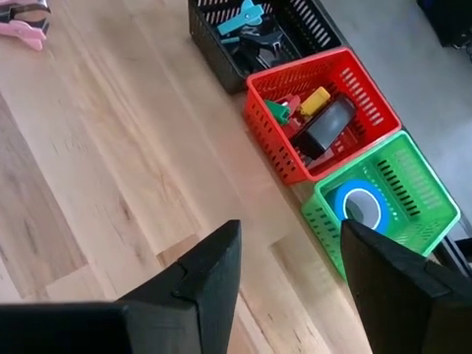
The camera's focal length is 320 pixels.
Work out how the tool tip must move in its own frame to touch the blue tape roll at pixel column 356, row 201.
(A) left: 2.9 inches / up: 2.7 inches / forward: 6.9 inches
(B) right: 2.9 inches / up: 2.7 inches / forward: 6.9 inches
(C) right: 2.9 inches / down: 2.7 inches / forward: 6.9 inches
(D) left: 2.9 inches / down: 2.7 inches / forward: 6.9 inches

C

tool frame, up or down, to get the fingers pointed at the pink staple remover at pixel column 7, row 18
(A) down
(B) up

B

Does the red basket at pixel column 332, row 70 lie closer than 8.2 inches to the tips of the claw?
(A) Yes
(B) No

B

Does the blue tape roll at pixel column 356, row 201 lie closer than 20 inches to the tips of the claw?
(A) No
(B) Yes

B

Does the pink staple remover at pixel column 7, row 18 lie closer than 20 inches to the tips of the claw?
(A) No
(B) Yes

B

